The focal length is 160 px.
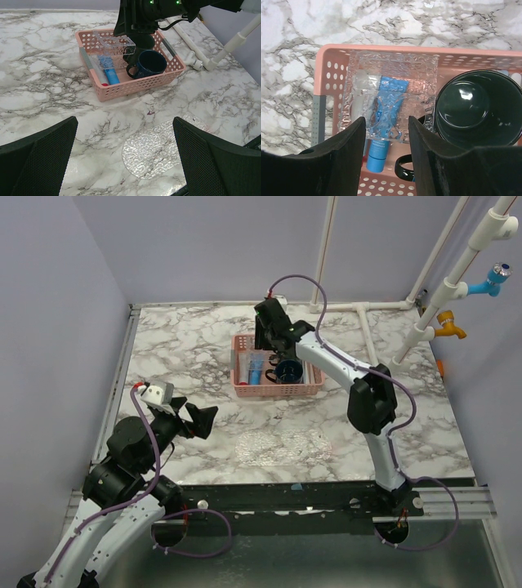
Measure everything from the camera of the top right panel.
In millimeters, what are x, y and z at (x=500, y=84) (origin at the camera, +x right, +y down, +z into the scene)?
(112, -14, 164)

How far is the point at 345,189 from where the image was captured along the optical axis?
0.280 ft

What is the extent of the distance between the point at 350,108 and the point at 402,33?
0.508 feet

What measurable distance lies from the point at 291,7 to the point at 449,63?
0.305 metres

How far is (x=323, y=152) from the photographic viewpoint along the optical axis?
7.1 cm

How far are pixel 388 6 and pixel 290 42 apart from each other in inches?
7.76

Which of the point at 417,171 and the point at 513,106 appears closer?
the point at 417,171

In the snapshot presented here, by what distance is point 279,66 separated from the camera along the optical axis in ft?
1.031

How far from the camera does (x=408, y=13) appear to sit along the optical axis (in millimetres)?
260

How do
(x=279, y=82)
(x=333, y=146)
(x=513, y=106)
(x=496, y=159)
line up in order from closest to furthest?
(x=496, y=159), (x=333, y=146), (x=513, y=106), (x=279, y=82)

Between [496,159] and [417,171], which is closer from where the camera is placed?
[496,159]

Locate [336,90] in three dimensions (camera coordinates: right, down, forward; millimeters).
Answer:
(-78, -10, 233)

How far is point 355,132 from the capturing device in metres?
0.105

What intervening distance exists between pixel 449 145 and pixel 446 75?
190mm

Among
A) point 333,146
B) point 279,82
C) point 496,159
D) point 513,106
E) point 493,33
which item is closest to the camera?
point 496,159

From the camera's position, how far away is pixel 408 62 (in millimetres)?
187

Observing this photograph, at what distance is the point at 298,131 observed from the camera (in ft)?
1.028

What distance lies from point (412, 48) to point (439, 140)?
0.397 feet

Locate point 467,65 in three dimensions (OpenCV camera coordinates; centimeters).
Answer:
(10.5, -4.5, 22.0)

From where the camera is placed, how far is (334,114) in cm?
23.8

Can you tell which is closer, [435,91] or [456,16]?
[435,91]

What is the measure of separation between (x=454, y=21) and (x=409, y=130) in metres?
0.205

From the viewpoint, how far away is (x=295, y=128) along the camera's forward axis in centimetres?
31.4
